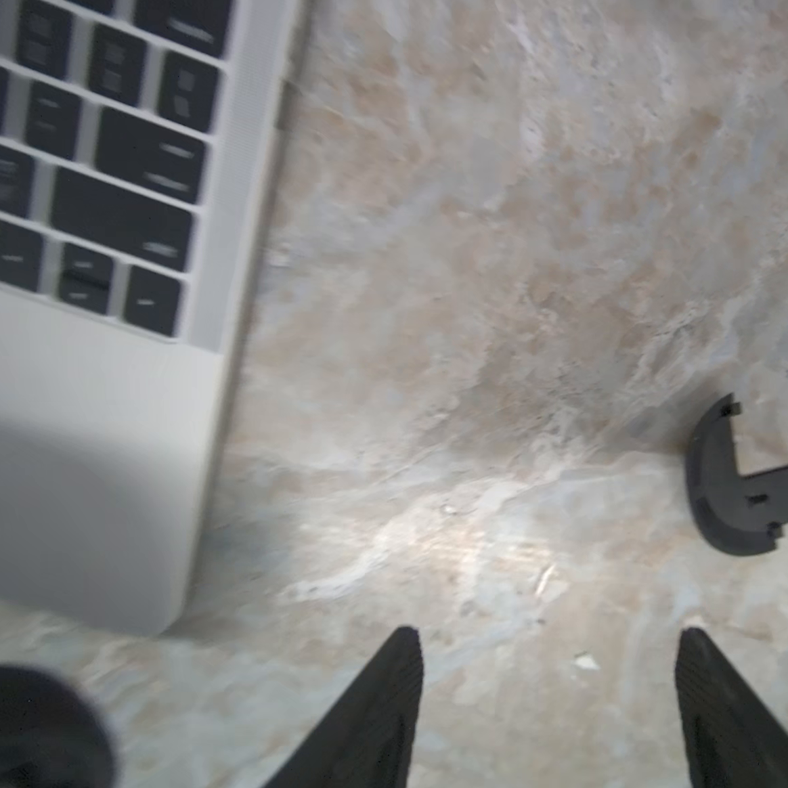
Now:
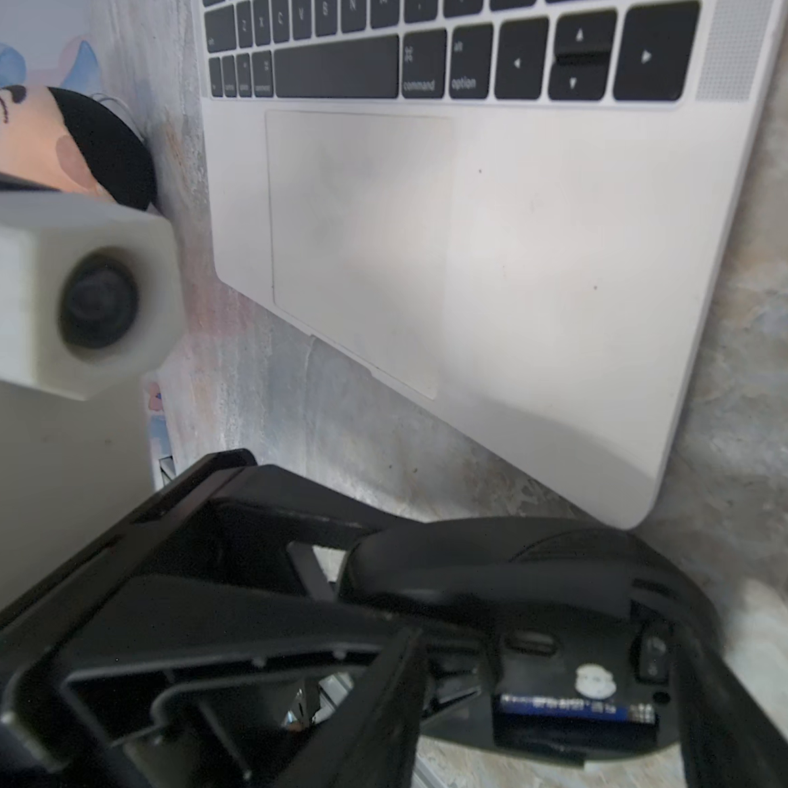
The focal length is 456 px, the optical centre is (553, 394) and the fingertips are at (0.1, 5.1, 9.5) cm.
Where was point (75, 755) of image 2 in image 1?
out of view
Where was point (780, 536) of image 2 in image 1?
[276, 608]
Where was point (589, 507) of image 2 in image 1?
[122, 624]
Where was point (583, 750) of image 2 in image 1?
out of view
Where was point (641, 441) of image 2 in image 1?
[166, 563]
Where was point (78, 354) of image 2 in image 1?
out of view
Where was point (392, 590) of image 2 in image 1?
out of view
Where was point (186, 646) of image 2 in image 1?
out of view
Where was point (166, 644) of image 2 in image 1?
out of view
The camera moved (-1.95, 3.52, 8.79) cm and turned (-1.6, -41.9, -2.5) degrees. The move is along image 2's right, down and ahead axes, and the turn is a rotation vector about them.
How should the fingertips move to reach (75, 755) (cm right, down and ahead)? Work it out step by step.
In image 1: out of view, so can't triangulate
Estimated depth ~ 9.3 cm
Right of the camera ~ -9.8 cm
Down from the camera ~ 6.9 cm
From the fingertips = (right, down, depth) - fingertips = (-9.8, 6.9, 9.3) - (0.1, 5.1, 9.5) = (-9.9, 1.8, -0.2) cm
If I closed now, would that point be between the fingertips? no
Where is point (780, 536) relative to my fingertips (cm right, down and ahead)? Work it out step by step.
In image 1: (276, 608)
Lens distortion: small
Without the rotation = (276, 608) rotated by (1.6, 41.9, 2.5) degrees = (632, 561)
Parallax in x = 632 - 780 = -148 px
Pixels from centre = 632 - 553 = 79 px
Depth = (focal length * move right - pixels from centre * move ahead) / parallax = (456 * (-1.95) - 79 * 8.79) / (-148) = (-889.2 - 694.41) / (-148) = -1583.61 / (-148) = 10.7 cm
Right of the camera ~ 5.4 cm
Down from the camera ~ 3.1 cm
From the fingertips = (right, down, depth) - fingertips = (5.4, 3.1, 10.7) - (0.1, 5.1, 9.5) = (5.3, -2.0, 1.2) cm
If I closed now, would that point be between the fingertips? no
